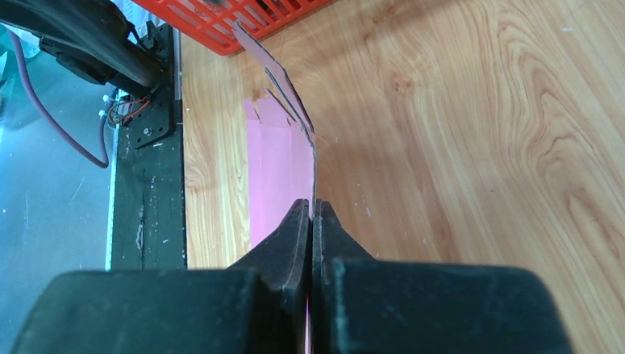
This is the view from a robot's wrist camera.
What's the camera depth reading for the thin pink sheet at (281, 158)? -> 36.2 cm
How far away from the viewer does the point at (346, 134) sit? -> 33.8 cm
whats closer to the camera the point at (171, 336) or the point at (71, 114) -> The point at (171, 336)
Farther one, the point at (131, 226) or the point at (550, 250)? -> The point at (131, 226)
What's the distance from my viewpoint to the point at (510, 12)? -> 29.9 cm
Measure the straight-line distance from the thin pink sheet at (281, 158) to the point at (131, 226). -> 22.1 cm
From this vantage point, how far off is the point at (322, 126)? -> 35.3 cm
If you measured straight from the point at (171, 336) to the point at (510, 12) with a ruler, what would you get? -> 36.4 cm
